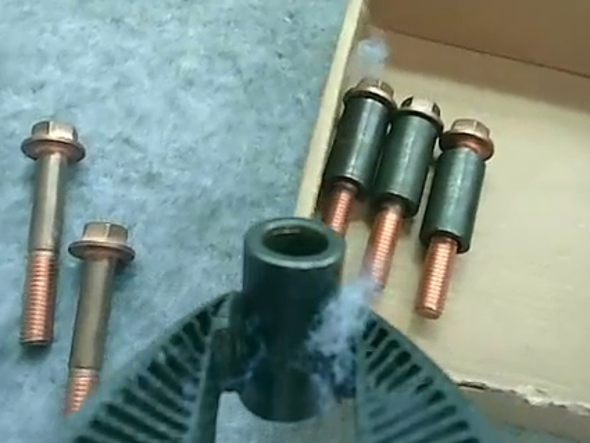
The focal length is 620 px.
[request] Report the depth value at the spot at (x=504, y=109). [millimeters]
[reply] approximately 254 mm
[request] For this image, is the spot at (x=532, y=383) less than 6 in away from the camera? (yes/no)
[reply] no
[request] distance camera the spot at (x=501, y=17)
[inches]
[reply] approximately 9.7 in
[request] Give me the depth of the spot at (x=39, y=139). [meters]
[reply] approximately 0.214 m
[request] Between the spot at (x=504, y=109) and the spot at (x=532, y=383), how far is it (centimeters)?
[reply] approximately 11.1 cm
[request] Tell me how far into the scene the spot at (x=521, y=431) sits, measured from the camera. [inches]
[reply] approximately 8.0 in
